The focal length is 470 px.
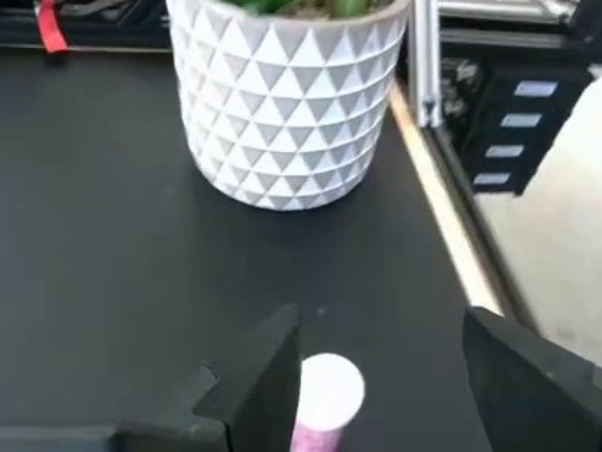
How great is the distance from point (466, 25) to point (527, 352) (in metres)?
0.469

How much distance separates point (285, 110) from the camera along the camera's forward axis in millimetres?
246

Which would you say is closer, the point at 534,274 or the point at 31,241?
the point at 31,241

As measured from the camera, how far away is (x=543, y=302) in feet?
3.933

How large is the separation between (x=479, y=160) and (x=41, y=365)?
1.586 ft

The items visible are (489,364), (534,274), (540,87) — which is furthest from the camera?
(534,274)

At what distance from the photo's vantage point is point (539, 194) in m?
1.483

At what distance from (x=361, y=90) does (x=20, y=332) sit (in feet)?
0.693

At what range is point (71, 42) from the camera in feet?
1.340

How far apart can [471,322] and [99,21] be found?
16.25 inches

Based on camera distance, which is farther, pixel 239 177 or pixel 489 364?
pixel 239 177

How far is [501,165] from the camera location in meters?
0.555

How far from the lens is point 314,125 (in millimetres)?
255

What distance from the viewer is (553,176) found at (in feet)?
5.092

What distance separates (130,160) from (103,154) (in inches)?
0.75

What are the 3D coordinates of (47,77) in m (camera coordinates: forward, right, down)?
(0.385, -0.196, -0.115)

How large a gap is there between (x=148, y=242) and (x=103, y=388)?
0.295 ft

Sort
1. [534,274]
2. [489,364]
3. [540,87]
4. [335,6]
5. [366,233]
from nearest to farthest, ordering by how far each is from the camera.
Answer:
[489,364] < [335,6] < [366,233] < [540,87] < [534,274]

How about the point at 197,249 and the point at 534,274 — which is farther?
the point at 534,274

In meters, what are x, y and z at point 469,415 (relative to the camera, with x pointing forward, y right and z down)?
(0.227, 0.085, 0.096)

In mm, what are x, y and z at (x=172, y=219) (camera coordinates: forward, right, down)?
(299, -79, -4)

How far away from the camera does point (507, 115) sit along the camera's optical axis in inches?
19.73

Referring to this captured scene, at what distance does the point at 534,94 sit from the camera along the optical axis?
1.585 ft
